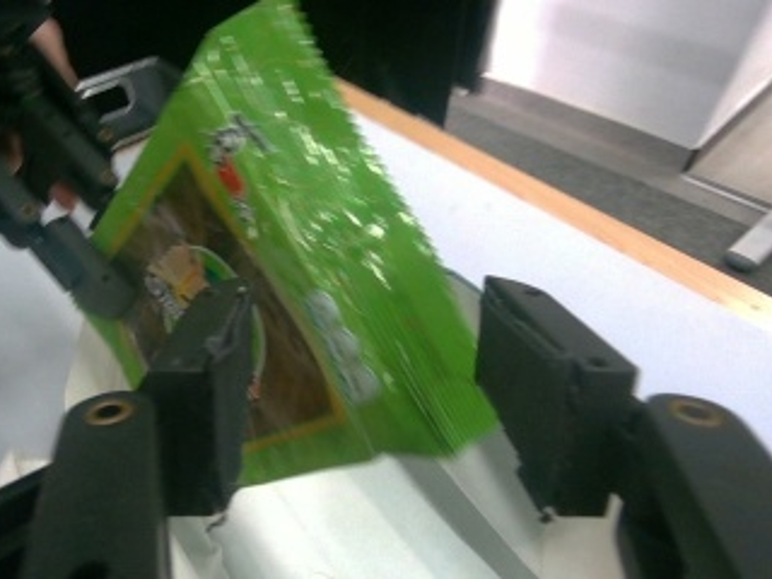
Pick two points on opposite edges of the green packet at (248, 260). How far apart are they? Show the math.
True size ≈ 10.9 cm
Edges: (164, 111), (361, 460)
Apparent size = √((361 − 164)² + (460 − 111)²) = 401 px
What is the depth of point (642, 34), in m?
1.435
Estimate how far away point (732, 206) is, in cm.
140.7
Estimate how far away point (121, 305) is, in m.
0.192
